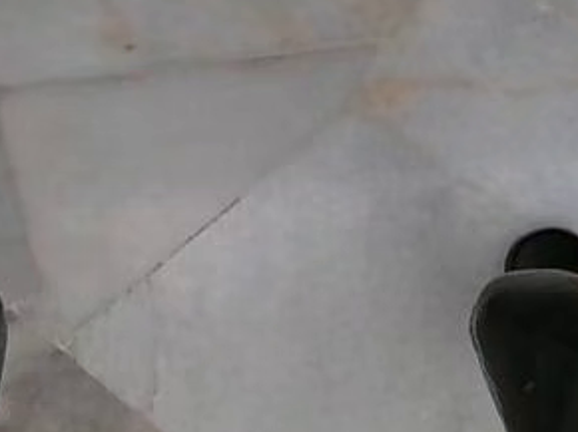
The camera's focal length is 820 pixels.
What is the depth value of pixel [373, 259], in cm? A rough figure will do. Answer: 65 centimetres.
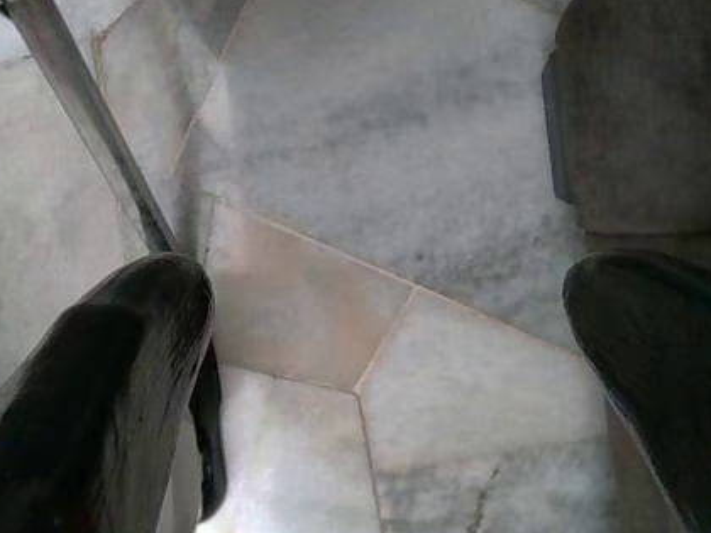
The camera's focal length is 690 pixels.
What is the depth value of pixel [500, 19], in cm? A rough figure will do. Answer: 64 centimetres.
